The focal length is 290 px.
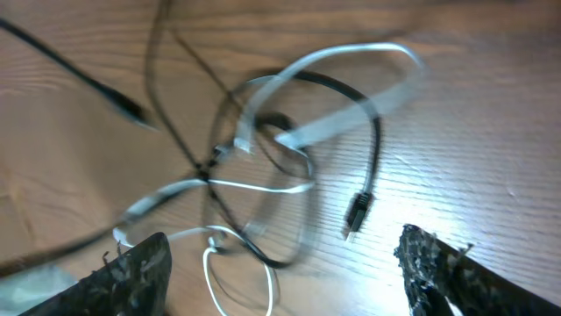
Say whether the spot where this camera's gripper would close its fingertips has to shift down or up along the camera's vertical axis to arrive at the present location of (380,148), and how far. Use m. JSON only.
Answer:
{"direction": "up", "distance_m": 0.040}

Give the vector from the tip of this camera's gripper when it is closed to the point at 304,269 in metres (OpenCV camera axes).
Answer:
(0.025, 0.071, 0.172)

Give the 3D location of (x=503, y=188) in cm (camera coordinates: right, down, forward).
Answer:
(13.1, 1.8, 16.3)

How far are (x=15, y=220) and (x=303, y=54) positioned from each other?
3.055 ft

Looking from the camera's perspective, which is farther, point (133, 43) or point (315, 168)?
point (133, 43)

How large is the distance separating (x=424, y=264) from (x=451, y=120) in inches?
4.56

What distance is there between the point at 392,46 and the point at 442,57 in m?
0.029

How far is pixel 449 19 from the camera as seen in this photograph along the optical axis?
15.4 cm

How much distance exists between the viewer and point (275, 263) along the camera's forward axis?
286mm

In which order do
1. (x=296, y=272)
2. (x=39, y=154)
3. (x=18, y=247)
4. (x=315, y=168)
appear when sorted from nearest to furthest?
(x=315, y=168), (x=296, y=272), (x=39, y=154), (x=18, y=247)

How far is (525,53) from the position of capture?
142 mm

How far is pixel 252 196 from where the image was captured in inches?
10.82

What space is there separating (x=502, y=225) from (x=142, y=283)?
0.195 m

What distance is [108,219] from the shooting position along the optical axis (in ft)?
1.561

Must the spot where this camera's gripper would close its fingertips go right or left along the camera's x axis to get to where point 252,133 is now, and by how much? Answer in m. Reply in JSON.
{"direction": "left", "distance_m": 0.023}

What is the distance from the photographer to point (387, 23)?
0.171m

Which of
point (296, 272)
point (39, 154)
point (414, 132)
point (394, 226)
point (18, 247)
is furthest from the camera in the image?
point (18, 247)

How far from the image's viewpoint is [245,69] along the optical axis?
0.775 ft

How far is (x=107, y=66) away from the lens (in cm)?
34.4

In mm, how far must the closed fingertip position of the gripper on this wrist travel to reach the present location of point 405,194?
134

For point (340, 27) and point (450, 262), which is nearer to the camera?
point (450, 262)

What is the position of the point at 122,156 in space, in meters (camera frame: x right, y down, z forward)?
(-0.213, 0.000, 0.388)

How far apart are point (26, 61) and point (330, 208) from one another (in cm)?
55.5

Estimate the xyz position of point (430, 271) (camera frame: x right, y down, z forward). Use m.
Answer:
(0.044, 0.033, 0.081)

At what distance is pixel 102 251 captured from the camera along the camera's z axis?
1.759 feet

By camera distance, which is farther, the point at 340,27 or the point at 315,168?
the point at 315,168

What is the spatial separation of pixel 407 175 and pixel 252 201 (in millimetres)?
144
